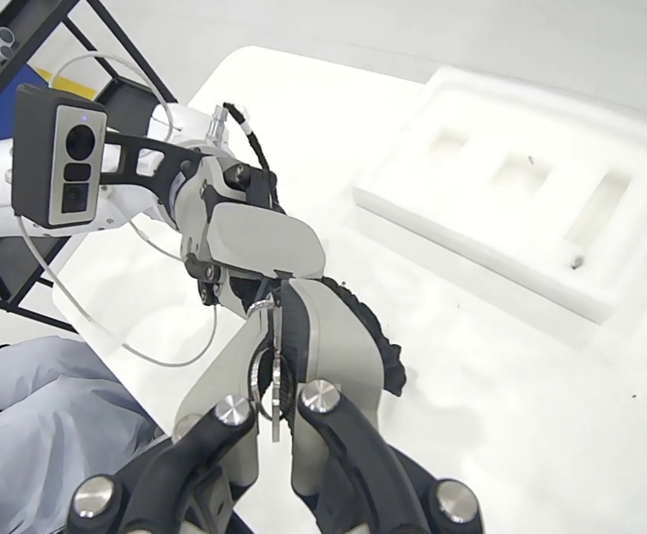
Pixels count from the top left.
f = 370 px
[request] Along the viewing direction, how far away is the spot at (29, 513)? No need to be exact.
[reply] Roughly 56 cm.
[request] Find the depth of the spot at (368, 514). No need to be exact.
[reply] I'd say 6 cm.
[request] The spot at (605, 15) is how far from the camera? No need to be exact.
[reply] Roughly 123 cm from the viewpoint.
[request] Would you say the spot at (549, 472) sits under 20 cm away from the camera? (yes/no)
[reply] no
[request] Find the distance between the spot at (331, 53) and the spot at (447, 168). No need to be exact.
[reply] They're about 122 cm apart.
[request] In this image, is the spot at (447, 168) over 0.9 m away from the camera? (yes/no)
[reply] no
